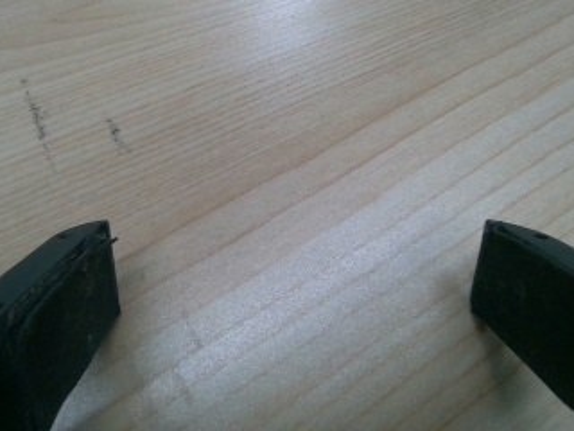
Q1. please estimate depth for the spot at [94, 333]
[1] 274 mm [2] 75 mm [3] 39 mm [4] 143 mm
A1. [2]

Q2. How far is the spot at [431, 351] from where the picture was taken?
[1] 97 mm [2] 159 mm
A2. [1]

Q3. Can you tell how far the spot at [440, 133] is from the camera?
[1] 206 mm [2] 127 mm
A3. [2]

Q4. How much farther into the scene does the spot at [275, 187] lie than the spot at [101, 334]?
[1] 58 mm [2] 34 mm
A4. [2]

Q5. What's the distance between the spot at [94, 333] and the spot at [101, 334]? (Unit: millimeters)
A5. 6 mm

